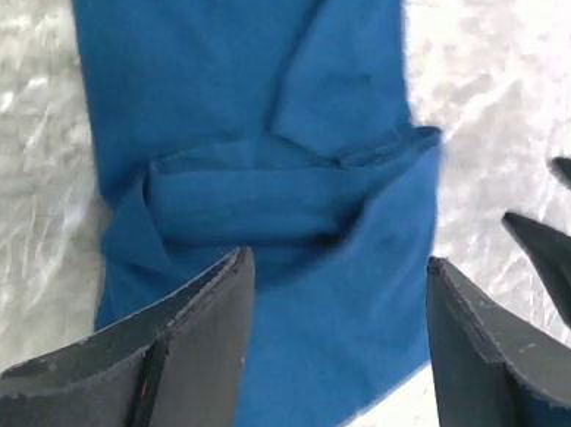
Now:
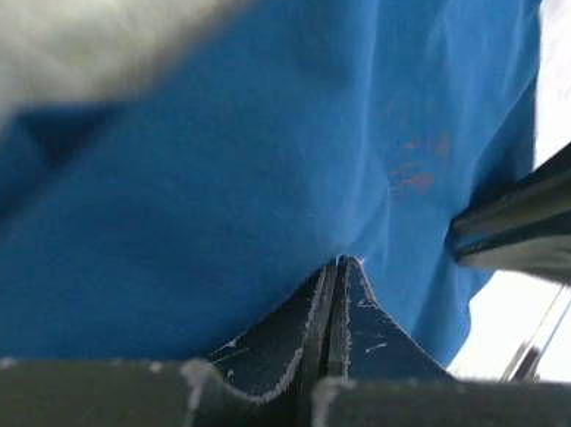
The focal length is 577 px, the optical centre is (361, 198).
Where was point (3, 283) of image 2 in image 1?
[109, 230]
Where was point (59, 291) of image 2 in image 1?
[129, 242]
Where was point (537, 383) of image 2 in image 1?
on the gripper
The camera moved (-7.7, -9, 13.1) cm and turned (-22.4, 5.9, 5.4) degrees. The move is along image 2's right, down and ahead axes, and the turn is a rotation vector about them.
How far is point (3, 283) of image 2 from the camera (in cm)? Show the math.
Match in image 1: (109, 230)
Lens distortion: small
Without the rotation = (109, 230) rotated by (22.4, -5.9, -5.4) degrees = (12, 22)
Shift in y = 22 - 283 = -261 px
Pixels from centre = 22 - 198 = -176 px
Depth = (focal length * move down - pixels from centre * move ahead) / shift = (577 * (-9) - (-176) * 13.1) / (-261) = (-5193 - (-2305.6)) / (-261) = -2887.4 / (-261) = 11.1 cm
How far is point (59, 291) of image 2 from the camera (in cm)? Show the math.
Match in image 1: (129, 242)
Lens distortion: small
Without the rotation = (129, 242) rotated by (22.4, -5.9, -5.4) degrees = (39, 34)
Shift in y = 34 - 291 = -257 px
Pixels from centre = 34 - 198 = -164 px
Depth = (focal length * move down - pixels from centre * move ahead) / shift = (577 * (-9) - (-164) * 13.1) / (-257) = (-5193 - (-2148.4)) / (-257) = -3044.6 / (-257) = 11.8 cm
